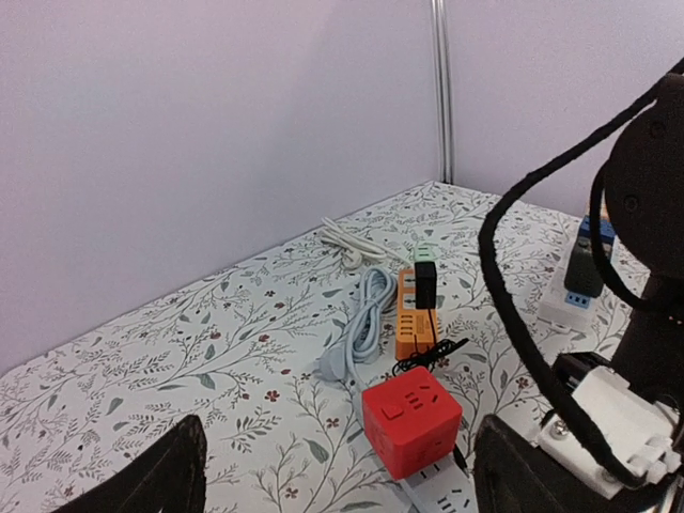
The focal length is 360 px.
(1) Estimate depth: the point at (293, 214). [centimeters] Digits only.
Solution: 72.8
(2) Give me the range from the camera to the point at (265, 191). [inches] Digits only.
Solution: 26.4
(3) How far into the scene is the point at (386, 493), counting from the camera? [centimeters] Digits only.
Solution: 26.5
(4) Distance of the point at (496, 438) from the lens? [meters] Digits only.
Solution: 0.079
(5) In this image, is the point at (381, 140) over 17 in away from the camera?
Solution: Yes.
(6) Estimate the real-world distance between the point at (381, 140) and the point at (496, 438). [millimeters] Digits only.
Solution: 804
